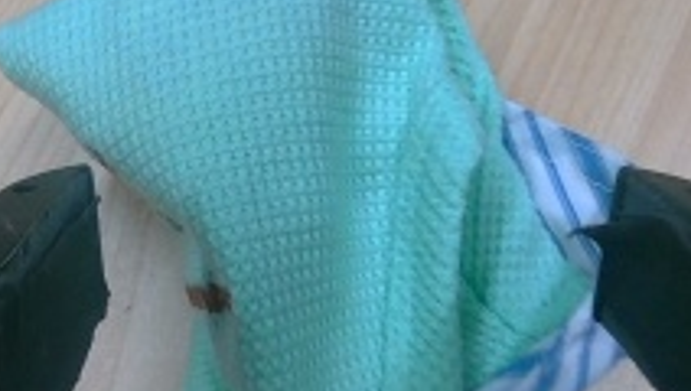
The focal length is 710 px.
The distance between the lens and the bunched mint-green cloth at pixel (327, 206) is 11.7cm.
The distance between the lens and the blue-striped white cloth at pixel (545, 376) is 12.5cm.
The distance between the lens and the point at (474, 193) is 13.0cm.
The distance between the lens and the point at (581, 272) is 13.8cm.
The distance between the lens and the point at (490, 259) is 13.4cm.
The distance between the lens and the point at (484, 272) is 13.4cm.
